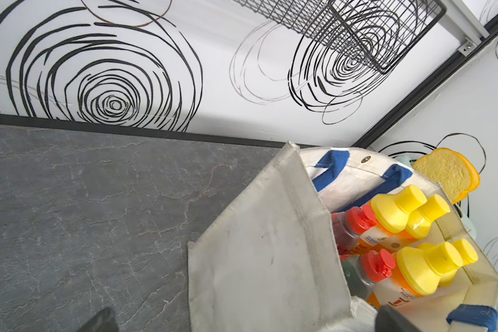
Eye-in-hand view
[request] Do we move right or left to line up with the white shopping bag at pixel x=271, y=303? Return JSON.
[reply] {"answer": "right"}
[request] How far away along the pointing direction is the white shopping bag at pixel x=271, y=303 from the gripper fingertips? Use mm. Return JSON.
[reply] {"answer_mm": 105}
